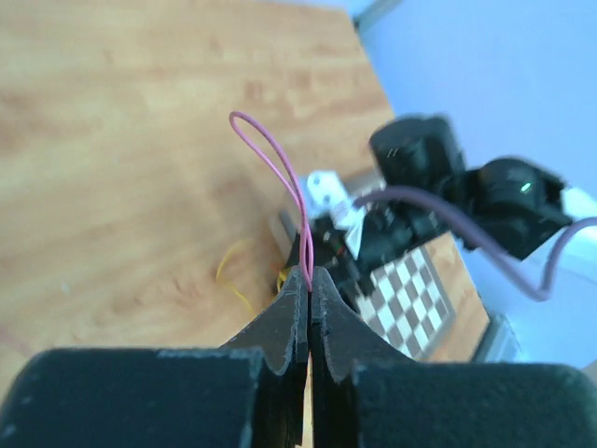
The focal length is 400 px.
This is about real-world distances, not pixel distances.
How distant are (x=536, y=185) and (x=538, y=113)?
0.497 m

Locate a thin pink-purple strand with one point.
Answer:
[283,174]

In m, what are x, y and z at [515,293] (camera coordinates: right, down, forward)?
(0.482, 0.154, 0.871)

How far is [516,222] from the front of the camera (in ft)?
1.062

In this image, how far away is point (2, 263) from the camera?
0.300 metres

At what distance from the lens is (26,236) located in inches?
12.43

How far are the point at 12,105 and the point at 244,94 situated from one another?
264mm

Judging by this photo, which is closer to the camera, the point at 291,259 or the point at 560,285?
the point at 291,259

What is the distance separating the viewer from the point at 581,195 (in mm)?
352

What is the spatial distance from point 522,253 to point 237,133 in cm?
32.9

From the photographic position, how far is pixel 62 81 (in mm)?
372

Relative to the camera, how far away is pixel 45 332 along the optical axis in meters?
0.305

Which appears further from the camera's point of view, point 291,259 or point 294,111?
point 294,111

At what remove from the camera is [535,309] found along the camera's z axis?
0.854 m

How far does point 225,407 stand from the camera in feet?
0.103

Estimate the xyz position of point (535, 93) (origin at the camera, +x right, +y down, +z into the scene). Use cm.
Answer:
(43.9, -24.0, 72.4)

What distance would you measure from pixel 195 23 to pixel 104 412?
56.0 cm

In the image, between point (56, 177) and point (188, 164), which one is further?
point (188, 164)
